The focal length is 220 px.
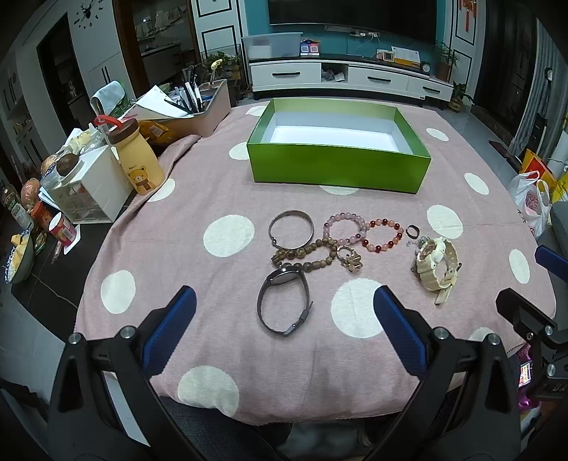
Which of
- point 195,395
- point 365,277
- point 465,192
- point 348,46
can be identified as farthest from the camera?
point 348,46

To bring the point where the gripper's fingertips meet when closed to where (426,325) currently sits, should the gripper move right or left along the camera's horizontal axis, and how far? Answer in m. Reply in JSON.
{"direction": "right", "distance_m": 0.060}

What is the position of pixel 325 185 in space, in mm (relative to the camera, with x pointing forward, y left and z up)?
(335, -65, 62)

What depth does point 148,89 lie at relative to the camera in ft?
6.33

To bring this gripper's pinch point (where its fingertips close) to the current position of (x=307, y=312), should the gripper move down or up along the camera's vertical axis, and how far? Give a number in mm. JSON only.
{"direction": "down", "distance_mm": 55}

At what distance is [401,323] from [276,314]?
161mm

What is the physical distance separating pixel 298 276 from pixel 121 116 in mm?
616

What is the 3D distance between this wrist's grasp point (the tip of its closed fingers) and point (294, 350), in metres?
0.11

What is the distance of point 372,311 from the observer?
0.21 meters

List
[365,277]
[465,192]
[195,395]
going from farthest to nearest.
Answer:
[465,192] → [365,277] → [195,395]

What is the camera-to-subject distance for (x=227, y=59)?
1.47m

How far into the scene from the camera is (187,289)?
101 mm

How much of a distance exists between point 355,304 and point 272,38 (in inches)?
75.63

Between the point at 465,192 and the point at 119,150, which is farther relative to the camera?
the point at 465,192

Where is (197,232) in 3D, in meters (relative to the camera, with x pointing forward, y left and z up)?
(0.292, 0.122, -0.011)

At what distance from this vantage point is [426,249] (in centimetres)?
22.3

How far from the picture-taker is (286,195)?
1.068 ft

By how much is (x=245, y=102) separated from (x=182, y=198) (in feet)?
5.73

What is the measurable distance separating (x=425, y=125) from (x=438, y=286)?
1.656ft

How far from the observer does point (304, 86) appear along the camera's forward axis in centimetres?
162.4

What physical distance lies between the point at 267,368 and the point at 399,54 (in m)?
2.52

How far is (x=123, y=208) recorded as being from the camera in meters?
0.35

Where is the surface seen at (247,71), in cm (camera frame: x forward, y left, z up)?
(151.5, 31.1, 130.8)

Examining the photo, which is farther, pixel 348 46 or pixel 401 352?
pixel 348 46

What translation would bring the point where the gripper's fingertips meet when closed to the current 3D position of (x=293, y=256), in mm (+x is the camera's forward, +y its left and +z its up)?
(126, -11, -2)

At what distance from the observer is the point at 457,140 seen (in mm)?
436

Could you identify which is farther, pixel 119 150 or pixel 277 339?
pixel 119 150
